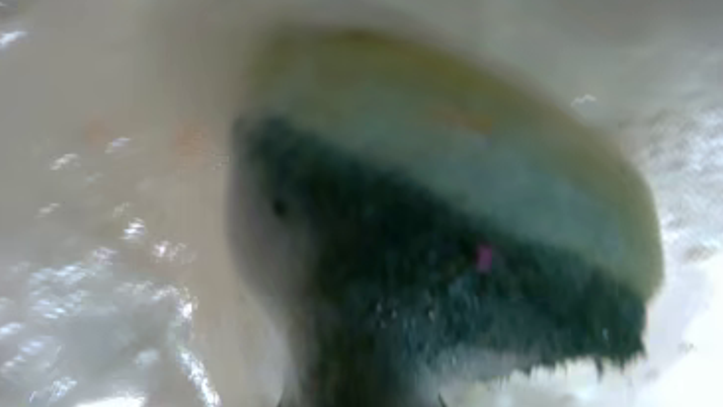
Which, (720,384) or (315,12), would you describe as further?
(720,384)

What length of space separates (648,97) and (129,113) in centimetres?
6.6

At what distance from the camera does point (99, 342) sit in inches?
3.68

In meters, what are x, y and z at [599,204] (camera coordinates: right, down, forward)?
(0.032, 0.000, 0.086)

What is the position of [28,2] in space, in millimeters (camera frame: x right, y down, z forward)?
(-37, -23, 70)

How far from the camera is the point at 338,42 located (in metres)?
0.08

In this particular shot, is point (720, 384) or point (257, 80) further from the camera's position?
point (720, 384)

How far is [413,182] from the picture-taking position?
0.247 ft

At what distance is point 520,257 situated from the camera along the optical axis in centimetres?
8.0

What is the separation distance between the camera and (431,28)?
0.08 meters

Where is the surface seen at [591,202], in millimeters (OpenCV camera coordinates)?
(31, 0, 85)

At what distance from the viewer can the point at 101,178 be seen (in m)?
0.08

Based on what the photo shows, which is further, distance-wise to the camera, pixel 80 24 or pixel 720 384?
pixel 720 384

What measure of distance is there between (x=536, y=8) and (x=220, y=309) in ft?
0.19

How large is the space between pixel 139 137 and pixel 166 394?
0.04 m

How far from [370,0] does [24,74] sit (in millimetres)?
42

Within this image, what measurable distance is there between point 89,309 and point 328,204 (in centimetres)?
4.0

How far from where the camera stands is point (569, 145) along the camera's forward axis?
0.08 metres

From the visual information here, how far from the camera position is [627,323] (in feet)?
0.32

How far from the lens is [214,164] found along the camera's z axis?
3.19 inches
